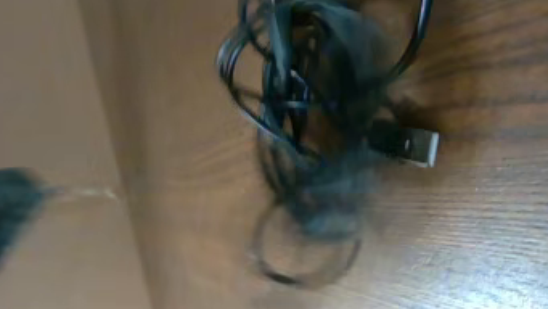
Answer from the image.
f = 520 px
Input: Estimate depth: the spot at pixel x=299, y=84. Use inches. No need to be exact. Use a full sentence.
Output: Along the camera's viewing axis, the spot at pixel x=299, y=84 is 10 inches out.
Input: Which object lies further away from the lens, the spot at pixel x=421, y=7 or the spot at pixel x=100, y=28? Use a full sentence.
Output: Between the spot at pixel x=100, y=28 and the spot at pixel x=421, y=7, the one that lies farther from the camera is the spot at pixel x=100, y=28.
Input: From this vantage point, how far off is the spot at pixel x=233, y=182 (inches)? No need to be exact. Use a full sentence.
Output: The z-distance from the camera to the spot at pixel x=233, y=182 is 16 inches.
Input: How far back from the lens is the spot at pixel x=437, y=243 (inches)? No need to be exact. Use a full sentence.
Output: In this image, the depth of the spot at pixel x=437, y=243 is roughly 8 inches.
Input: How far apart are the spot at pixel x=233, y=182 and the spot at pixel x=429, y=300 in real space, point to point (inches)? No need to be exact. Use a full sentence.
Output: The estimated distance from the spot at pixel x=429, y=300 to the spot at pixel x=233, y=182 is 9 inches.
